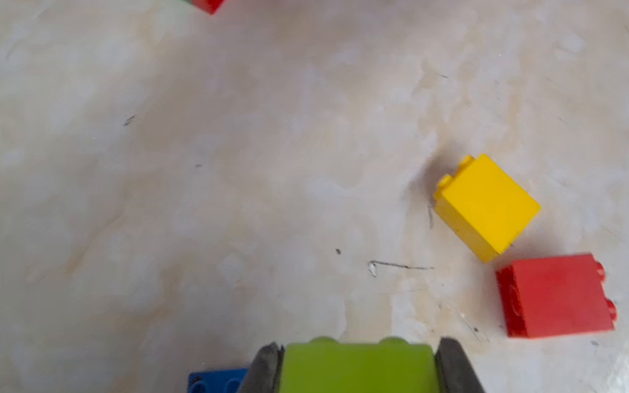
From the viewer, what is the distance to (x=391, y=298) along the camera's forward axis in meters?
0.231

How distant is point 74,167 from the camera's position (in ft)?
0.903

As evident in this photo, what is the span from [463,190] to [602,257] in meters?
0.088

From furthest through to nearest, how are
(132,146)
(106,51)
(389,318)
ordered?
(106,51) > (132,146) > (389,318)

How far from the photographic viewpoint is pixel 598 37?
254 millimetres

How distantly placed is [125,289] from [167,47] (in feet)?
0.490

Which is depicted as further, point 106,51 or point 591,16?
point 106,51

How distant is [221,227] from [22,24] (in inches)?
8.51

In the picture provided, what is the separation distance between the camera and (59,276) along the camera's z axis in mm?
258

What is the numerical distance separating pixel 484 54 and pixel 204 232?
0.204 metres

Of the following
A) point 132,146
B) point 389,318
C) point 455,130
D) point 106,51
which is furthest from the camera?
point 106,51

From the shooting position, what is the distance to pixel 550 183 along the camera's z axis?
235 mm

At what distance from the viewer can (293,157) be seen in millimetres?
259

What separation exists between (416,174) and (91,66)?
23.0 cm

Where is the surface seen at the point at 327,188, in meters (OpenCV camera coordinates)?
(0.008, -0.006, 0.251)

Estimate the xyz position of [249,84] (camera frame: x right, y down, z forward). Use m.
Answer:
(-0.043, -0.070, 0.276)

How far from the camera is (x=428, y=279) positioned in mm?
231

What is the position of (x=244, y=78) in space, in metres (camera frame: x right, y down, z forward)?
(-0.046, -0.075, 0.277)

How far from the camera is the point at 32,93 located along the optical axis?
295 mm

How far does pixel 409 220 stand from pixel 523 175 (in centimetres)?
7.2

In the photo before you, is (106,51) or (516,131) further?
(106,51)

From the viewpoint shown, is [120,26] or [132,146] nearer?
[132,146]

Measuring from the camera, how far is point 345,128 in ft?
0.852
